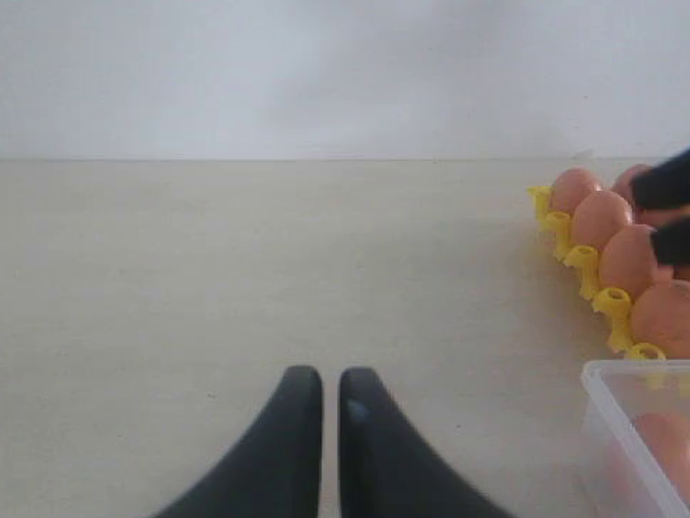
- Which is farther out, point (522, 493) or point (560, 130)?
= point (560, 130)
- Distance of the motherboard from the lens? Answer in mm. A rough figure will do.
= not visible
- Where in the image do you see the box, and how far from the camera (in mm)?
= (637, 494), 289 millimeters
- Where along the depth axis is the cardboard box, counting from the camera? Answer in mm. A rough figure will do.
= not in the image
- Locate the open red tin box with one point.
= not in view
